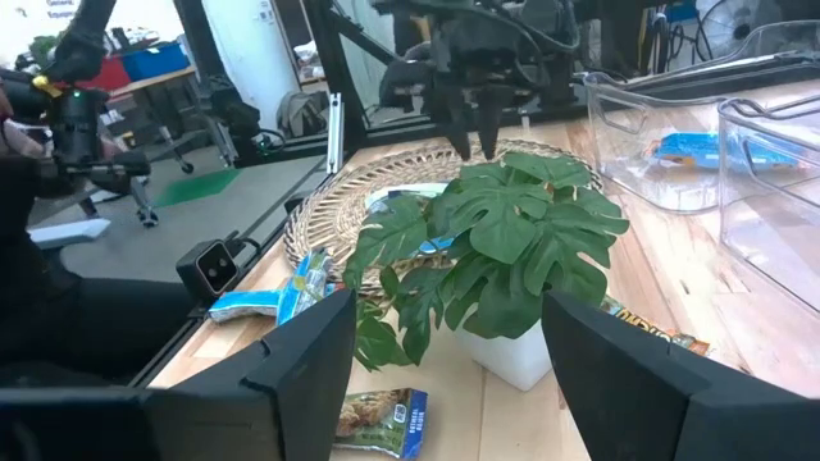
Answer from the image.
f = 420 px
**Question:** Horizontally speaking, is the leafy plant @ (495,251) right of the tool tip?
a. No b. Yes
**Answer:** b

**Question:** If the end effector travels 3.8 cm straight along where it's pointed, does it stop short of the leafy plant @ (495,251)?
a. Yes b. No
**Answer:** a

